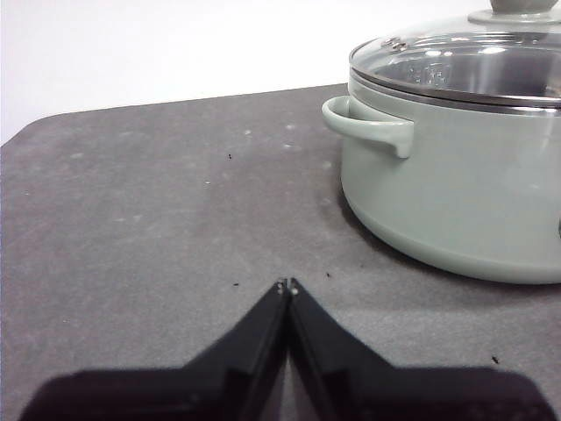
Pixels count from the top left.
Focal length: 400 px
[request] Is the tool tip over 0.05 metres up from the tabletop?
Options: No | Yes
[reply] Yes
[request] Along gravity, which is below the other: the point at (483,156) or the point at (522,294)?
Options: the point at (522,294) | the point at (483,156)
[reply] the point at (522,294)
